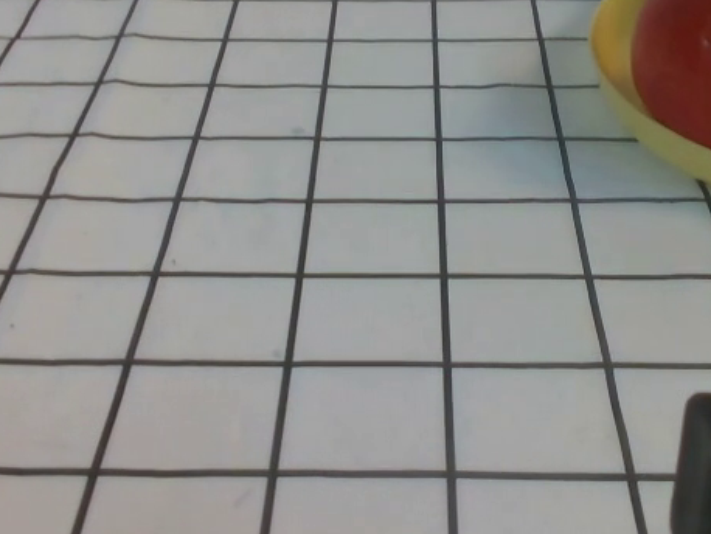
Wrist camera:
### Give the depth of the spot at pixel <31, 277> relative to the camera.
roughly 322mm

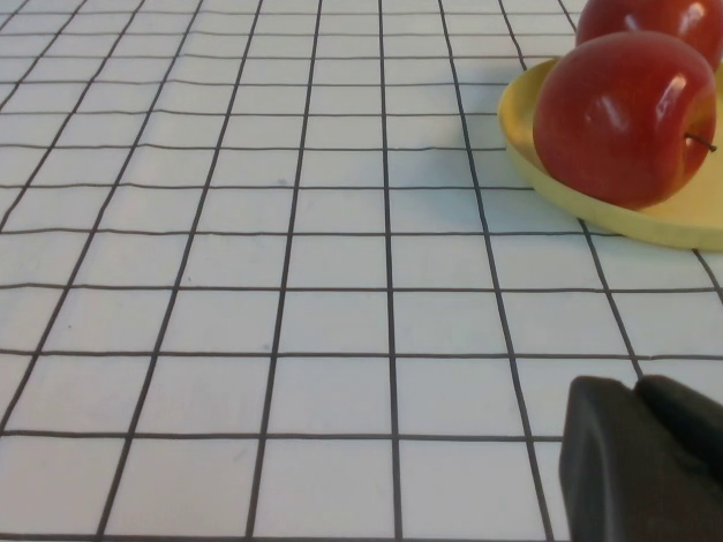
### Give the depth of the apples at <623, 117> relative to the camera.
roughly 313mm

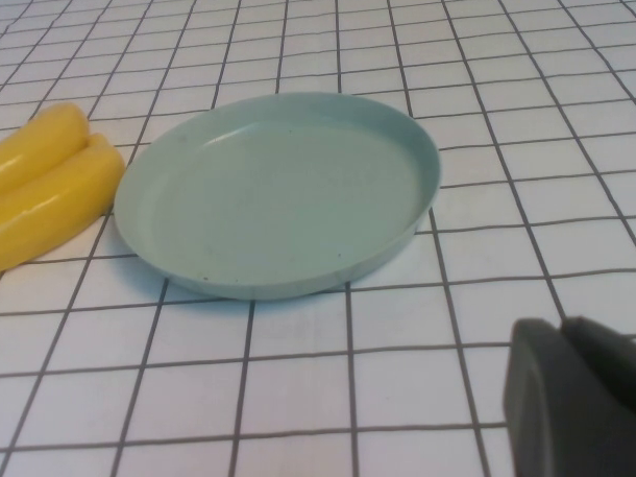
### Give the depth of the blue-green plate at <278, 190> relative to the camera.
roughly 390mm

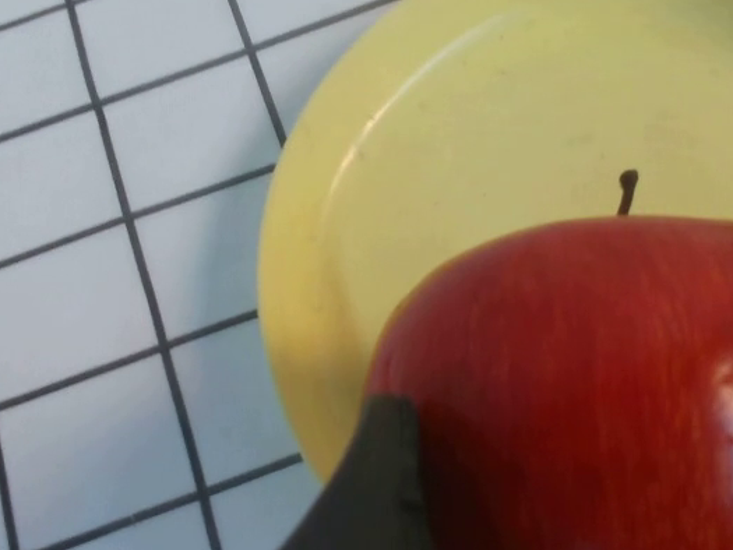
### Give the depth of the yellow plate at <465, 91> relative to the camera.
roughly 246mm

